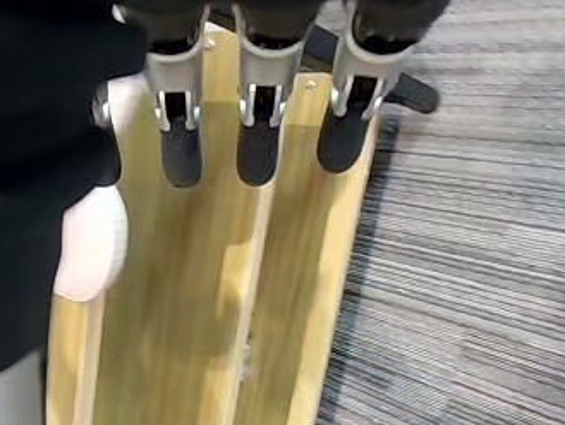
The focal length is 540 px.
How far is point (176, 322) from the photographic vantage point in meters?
0.53

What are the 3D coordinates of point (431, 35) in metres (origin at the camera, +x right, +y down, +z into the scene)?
(0.161, -0.196, 0.707)

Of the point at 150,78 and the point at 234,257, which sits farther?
the point at 234,257

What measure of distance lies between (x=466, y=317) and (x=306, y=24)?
603 millimetres

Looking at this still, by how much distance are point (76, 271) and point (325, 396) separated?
1.705ft

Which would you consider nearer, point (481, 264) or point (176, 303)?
point (176, 303)

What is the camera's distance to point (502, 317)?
0.66m

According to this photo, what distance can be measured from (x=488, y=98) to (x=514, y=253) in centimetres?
16.9

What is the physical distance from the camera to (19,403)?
0.178ft

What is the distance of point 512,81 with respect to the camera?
664 millimetres

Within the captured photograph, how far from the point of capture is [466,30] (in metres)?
0.69

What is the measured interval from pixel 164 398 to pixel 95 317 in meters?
0.23

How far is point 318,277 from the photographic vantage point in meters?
0.66

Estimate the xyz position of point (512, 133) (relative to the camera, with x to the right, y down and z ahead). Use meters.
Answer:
(0.234, -0.078, 0.662)

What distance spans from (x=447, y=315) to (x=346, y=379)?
155mm

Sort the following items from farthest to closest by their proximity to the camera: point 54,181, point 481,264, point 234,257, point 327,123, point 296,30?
point 481,264, point 234,257, point 327,123, point 296,30, point 54,181

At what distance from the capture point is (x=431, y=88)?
2.257 feet

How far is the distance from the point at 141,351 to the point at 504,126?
1.493 feet

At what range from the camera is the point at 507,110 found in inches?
26.15

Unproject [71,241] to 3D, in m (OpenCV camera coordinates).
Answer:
(-0.134, 0.017, 0.329)

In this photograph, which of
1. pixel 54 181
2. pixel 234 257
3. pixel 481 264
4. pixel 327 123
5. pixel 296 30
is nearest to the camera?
pixel 54 181

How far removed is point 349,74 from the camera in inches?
6.09

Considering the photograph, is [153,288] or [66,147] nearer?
[66,147]
